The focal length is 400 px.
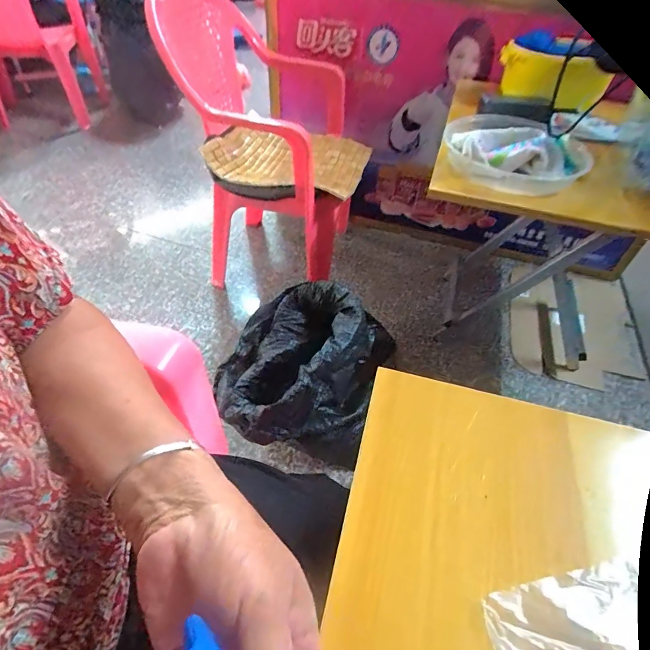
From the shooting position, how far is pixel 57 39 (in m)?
1.813

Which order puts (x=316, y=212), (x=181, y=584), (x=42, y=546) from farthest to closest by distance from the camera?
(x=316, y=212), (x=42, y=546), (x=181, y=584)

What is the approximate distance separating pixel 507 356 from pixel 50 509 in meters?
1.069

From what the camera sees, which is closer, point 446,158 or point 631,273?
point 446,158

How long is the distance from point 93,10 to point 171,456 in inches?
107.39

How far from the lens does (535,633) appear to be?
24.1 centimetres

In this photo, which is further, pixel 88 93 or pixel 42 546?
pixel 88 93

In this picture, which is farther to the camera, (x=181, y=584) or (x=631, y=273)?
(x=631, y=273)

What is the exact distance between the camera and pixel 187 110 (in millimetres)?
2176

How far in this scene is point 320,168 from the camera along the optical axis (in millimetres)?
1099

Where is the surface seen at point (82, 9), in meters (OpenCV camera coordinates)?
(-1.244, -1.618, 2.056)

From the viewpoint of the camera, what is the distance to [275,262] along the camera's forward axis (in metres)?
1.296

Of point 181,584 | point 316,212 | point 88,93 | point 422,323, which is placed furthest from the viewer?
point 88,93

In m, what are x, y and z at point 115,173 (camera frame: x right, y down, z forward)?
(-0.847, -0.614, 1.623)

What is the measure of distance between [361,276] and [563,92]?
0.680 metres

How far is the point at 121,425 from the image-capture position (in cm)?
24.4

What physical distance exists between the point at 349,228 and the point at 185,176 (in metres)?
0.749

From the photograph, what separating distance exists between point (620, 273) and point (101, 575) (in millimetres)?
1492

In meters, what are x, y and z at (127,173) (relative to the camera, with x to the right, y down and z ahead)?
(-0.805, -0.617, 1.631)

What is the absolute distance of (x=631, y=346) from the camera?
1.091 meters

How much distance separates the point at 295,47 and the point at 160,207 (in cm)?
74.2

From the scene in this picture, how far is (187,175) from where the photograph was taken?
1671 mm

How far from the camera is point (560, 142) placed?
26.02 inches
